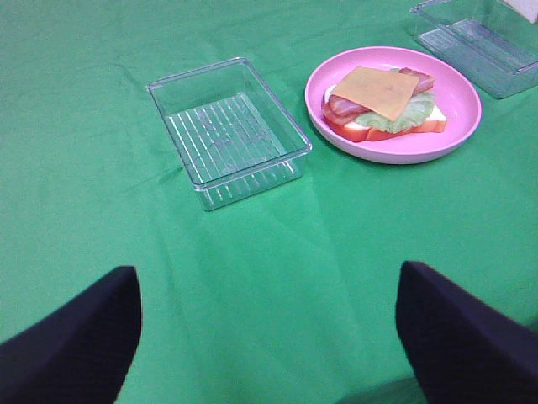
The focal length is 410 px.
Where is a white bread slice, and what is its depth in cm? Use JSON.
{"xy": [351, 130], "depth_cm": 49.2}
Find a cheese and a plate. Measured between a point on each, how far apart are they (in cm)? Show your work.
Cheese: pixel (383, 92), depth ≈ 50.4 cm
Plate: pixel (456, 97), depth ≈ 53.6 cm
Gap in the image plane ≈ 10.2 cm
Depth gap = 53.6 - 50.4 = 3.2 cm
Straight-line distance = √(gap in the image plane² + depth gap²) = √(10.2² + 3.2²) = 10.7 cm
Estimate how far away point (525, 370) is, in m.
0.067
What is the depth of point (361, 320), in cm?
36.4
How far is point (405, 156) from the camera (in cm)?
45.8
